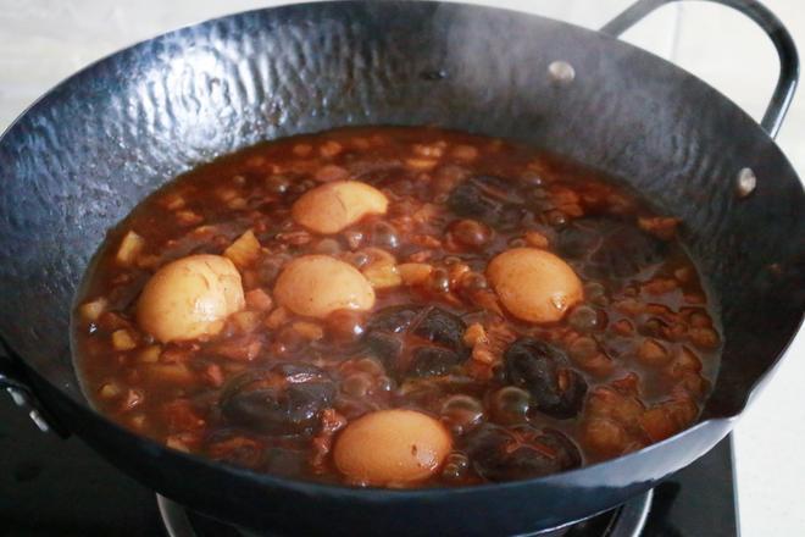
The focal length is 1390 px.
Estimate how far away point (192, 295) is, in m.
0.65
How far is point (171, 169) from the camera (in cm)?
76.8
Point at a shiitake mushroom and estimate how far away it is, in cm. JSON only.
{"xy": [278, 398], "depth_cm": 60.3}
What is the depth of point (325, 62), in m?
0.80
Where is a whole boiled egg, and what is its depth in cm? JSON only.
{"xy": [392, 448], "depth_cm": 57.5}
